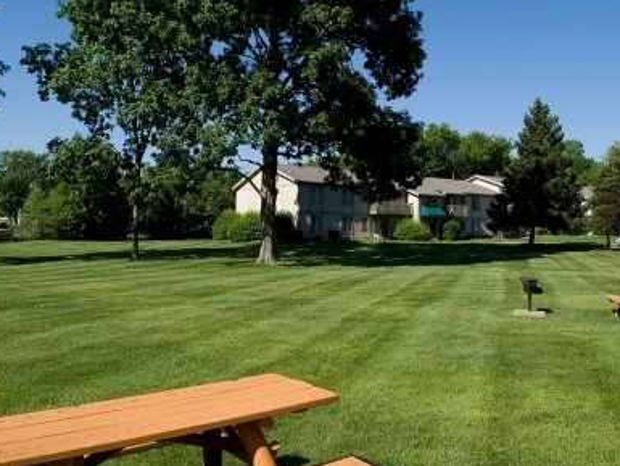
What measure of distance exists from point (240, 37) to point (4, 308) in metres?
19.5

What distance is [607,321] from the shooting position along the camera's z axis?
13.8 m

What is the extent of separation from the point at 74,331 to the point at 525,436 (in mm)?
8613

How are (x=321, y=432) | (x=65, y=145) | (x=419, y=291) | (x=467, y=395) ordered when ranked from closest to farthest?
(x=321, y=432)
(x=467, y=395)
(x=419, y=291)
(x=65, y=145)

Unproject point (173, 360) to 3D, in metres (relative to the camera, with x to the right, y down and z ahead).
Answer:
(-2.03, 1.90, 9.92)

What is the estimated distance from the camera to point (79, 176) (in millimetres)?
34722

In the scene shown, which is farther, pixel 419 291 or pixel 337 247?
pixel 337 247

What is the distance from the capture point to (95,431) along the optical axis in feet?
14.2

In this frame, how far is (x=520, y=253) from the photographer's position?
132 feet

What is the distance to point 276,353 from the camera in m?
10.4

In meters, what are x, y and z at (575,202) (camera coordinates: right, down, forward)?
(21.29, -2.45, 51.32)

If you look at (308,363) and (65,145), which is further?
(65,145)

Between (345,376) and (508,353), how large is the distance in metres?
3.09

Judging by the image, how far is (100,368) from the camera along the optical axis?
371 inches

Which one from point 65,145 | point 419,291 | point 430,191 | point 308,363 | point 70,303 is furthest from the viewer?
point 430,191

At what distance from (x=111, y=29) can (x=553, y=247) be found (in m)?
35.1

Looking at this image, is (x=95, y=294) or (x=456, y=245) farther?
(x=456, y=245)

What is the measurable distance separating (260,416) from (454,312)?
11.0 metres

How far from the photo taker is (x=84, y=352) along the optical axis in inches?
411

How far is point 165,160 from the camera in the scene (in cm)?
3185

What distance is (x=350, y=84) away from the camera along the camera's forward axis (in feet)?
92.2

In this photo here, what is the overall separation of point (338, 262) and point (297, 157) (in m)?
5.38

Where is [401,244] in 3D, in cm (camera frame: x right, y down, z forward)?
(731, 89, 5158)
